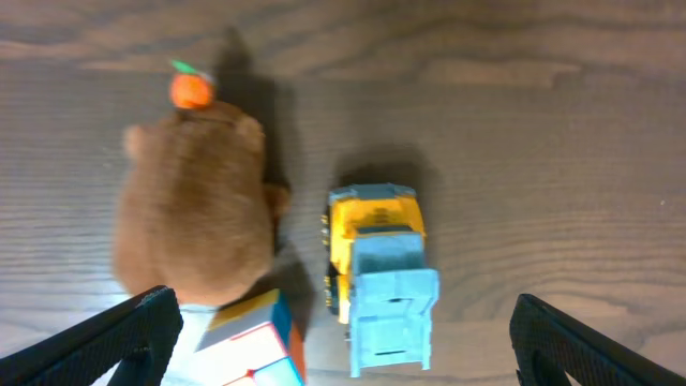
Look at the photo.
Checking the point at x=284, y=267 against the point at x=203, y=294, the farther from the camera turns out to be the point at x=284, y=267.
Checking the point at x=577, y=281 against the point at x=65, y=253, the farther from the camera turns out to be the point at x=577, y=281.
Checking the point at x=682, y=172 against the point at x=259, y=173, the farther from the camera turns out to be the point at x=682, y=172.
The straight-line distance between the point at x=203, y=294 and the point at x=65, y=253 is thirteen centimetres.
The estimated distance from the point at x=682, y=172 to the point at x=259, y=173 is thirty-three centimetres.
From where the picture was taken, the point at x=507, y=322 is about twenty-seven centimetres away.
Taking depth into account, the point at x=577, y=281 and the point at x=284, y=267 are twenty-three centimetres apart.
